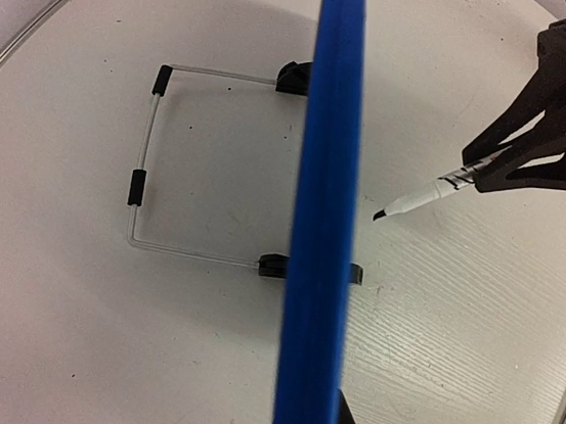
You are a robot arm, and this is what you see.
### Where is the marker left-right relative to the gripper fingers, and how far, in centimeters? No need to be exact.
right by 6 cm

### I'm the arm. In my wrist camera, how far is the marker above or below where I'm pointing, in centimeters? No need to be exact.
up by 3 cm

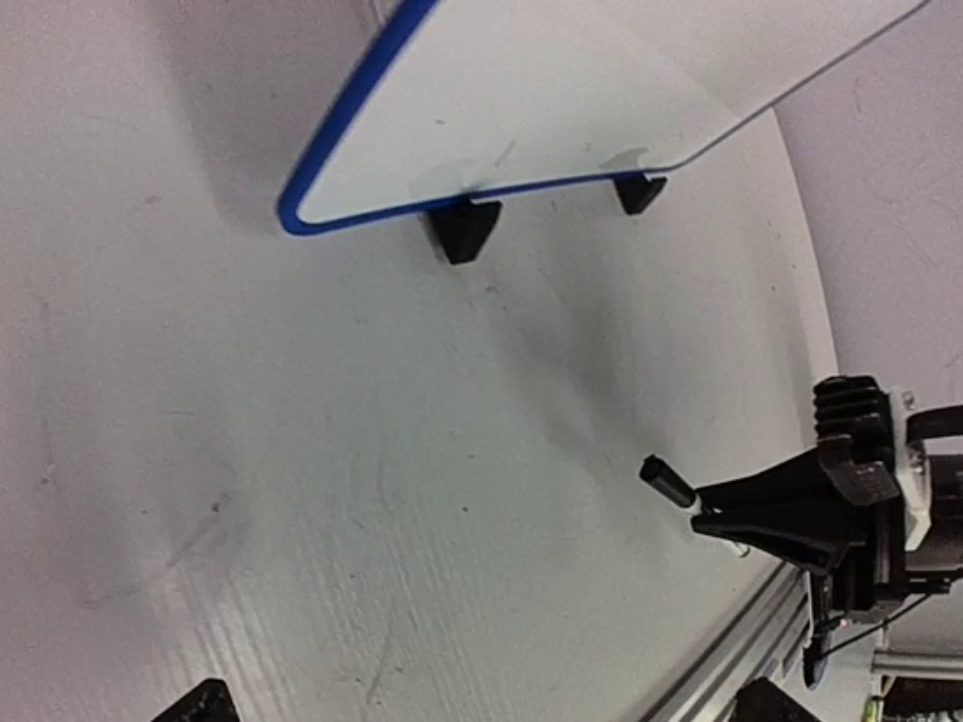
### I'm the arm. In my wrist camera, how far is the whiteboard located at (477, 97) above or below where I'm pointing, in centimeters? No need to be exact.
up by 10 cm

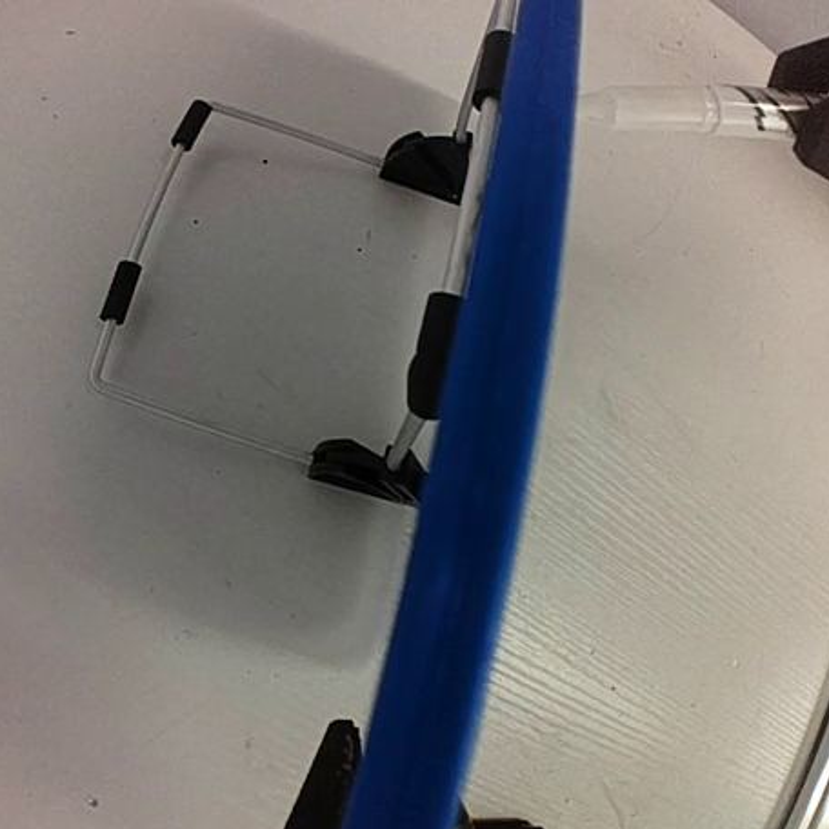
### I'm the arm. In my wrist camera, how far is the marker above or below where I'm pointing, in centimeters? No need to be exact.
up by 10 cm

